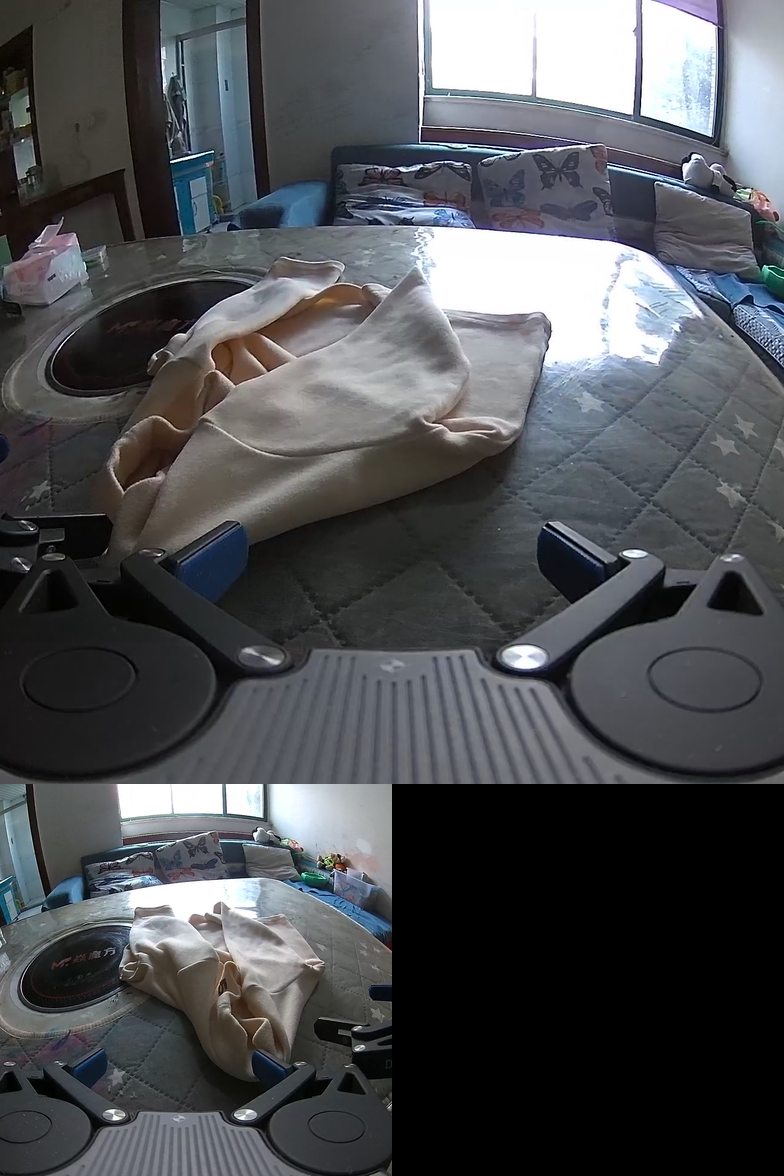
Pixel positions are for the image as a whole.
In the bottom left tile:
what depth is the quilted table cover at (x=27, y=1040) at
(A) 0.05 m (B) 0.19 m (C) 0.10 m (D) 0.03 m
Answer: B
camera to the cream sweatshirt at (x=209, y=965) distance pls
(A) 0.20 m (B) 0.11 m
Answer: A
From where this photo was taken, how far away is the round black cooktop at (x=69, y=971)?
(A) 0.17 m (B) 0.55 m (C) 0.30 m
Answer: C
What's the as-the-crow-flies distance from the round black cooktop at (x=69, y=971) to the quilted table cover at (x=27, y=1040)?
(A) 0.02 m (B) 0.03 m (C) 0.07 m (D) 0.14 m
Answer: D
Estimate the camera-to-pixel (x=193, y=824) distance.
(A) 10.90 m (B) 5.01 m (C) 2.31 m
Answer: C
